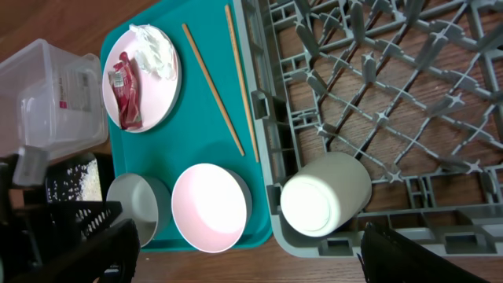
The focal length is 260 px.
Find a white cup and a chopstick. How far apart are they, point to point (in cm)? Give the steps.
White cup: pixel (327, 192), depth ~ 21.0 cm
Chopstick: pixel (184, 26), depth ~ 41.9 cm
Offset across the image ~ 28.8 cm
Depth offset = 41.9 - 21.0 = 20.9 cm
Straight-line distance = sqrt(offset across the image**2 + depth offset**2) = sqrt(28.8**2 + 20.9**2) = 35.6 cm
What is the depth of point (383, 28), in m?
0.285
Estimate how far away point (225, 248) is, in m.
0.330
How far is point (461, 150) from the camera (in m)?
0.260
